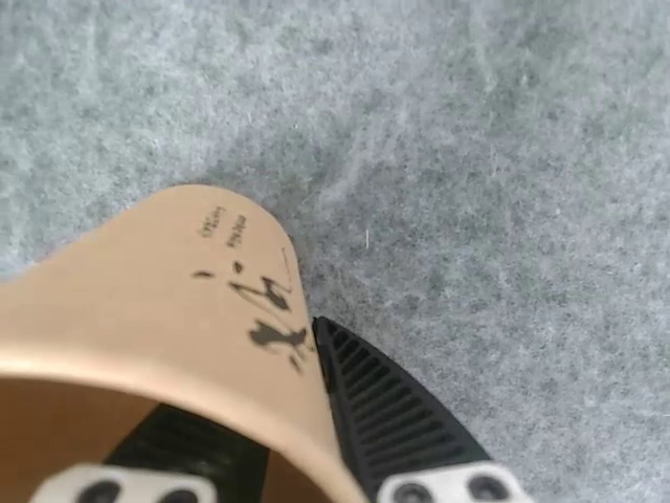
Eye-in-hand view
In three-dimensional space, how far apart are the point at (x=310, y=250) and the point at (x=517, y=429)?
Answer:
8.9 centimetres.
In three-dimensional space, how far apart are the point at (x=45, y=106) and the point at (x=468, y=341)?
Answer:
13.9 centimetres.
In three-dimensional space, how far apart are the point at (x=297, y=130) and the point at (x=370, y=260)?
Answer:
4.3 centimetres.
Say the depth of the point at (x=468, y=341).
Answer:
14.8 centimetres.
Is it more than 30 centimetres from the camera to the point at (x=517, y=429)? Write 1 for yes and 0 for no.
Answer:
0
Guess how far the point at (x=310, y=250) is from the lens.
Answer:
14.0 centimetres.
